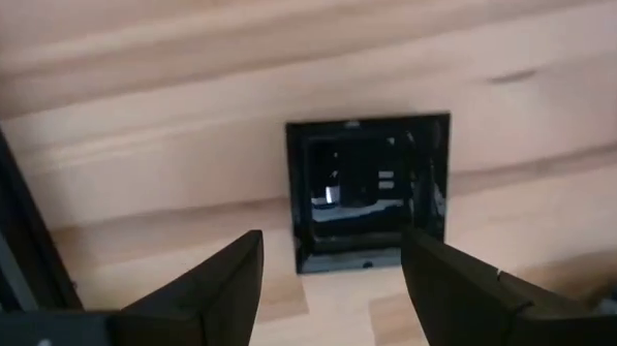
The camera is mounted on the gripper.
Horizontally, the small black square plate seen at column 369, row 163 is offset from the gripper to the right.
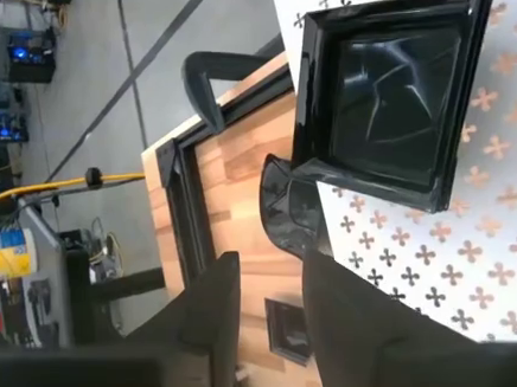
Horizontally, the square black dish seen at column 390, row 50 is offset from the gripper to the right.
